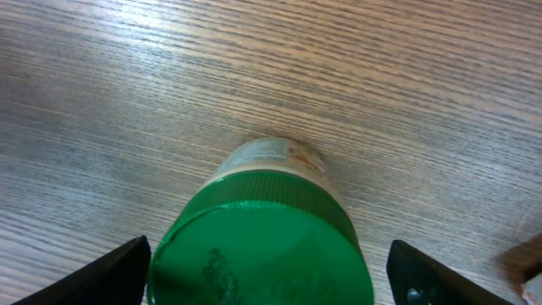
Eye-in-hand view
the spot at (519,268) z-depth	15.7 cm
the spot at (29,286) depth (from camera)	19.3 cm
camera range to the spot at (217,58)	14.3 cm
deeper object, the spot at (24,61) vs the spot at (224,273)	the spot at (24,61)
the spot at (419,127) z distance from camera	14.3 cm
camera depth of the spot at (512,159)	14.3 cm
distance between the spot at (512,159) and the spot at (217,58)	16.4 cm
